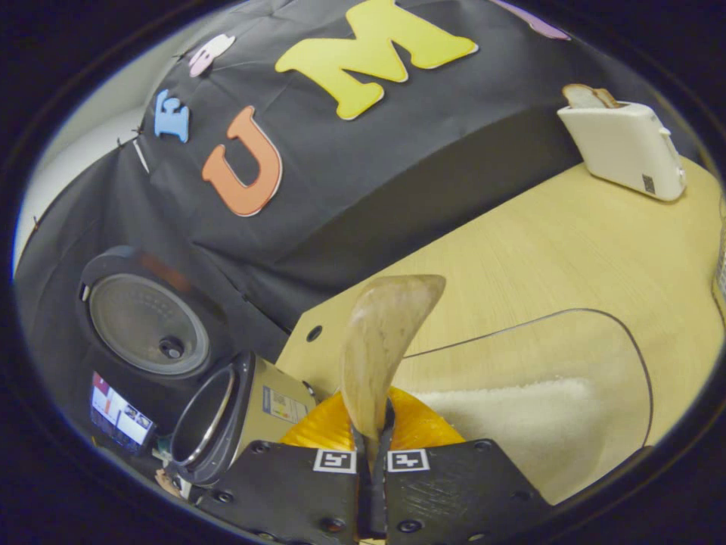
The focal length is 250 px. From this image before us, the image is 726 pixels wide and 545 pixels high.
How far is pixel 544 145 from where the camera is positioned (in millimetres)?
341

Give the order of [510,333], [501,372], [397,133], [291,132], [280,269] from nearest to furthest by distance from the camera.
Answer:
[501,372]
[510,333]
[397,133]
[291,132]
[280,269]

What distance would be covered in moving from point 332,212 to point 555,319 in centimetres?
53.6

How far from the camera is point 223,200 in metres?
0.670

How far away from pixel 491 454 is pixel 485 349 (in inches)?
8.95

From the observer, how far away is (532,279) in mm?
287

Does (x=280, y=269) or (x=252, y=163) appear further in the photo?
(x=280, y=269)

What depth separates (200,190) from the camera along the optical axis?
2.186 ft

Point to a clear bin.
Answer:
[567, 393]

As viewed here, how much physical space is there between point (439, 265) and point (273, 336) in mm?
777

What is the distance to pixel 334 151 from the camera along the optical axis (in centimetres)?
49.8

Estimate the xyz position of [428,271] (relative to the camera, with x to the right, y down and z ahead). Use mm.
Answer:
(131, -5, 489)

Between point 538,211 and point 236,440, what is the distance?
0.579 meters

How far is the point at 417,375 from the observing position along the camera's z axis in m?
0.291

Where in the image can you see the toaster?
(624, 144)

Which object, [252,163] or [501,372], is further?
[252,163]

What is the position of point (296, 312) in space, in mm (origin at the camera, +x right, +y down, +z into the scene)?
(-259, 175, 939)

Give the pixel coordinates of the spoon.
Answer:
[378, 348]

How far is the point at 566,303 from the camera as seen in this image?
0.217 m

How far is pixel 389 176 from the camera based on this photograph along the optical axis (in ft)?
1.642
